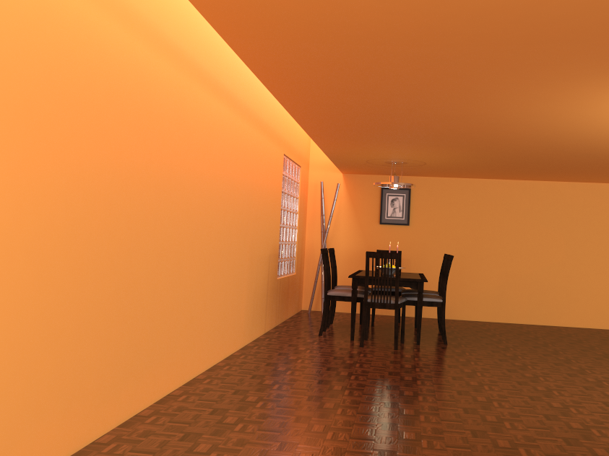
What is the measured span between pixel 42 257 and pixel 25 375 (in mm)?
397

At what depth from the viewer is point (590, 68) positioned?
285cm

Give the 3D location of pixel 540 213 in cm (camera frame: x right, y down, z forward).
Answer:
(282, -17, 755)

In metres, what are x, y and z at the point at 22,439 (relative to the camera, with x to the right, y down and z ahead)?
(-0.94, 0.70, 2.18)

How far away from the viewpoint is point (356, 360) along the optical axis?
15.6ft

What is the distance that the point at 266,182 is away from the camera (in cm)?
566

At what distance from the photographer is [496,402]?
364cm

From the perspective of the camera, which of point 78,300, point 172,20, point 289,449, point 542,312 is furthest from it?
point 542,312

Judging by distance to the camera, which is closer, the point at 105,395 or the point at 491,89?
the point at 105,395

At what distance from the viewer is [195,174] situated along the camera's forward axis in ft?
12.3

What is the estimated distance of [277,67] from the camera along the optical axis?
3.15 m

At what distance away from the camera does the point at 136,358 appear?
307 cm

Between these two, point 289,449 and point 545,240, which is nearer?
point 289,449

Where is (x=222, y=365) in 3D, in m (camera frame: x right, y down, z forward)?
(-0.55, 0.92, 4.34)

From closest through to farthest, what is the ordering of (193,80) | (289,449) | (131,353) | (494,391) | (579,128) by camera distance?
(289,449) → (131,353) → (193,80) → (494,391) → (579,128)

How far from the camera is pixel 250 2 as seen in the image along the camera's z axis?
2296 mm

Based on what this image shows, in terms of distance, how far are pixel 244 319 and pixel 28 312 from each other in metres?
3.00

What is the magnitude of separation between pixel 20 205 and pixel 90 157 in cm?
49

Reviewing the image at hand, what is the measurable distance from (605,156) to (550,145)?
2.45 ft

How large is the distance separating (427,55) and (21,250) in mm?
1822

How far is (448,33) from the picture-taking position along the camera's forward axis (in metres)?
2.50

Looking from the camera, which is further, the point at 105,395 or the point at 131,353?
the point at 131,353

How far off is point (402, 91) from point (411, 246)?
4.46 m
